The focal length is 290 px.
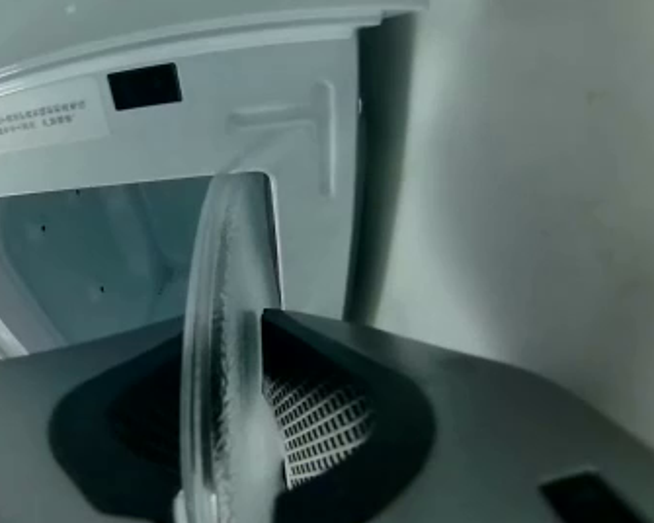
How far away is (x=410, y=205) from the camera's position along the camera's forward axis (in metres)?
0.109

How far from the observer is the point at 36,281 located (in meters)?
0.158

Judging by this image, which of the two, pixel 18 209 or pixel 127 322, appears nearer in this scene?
pixel 18 209

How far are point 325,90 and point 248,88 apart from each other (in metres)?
0.023

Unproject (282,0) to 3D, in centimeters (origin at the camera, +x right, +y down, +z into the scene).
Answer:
(-0.5, -4.1, 3.5)

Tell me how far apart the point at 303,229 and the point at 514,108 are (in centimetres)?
7.6

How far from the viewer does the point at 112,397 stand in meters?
0.056

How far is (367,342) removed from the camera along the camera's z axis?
3.69 inches

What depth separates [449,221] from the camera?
9.1 centimetres

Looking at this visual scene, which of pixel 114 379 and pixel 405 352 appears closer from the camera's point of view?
pixel 114 379

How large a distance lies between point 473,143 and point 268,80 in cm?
5.8

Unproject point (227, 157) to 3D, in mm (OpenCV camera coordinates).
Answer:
(-30, -32, 83)

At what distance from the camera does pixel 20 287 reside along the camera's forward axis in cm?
13.4

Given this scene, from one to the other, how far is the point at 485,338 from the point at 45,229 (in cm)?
29.3

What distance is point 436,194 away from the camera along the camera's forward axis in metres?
0.093

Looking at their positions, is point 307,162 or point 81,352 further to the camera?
point 307,162

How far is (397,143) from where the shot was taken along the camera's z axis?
0.105m
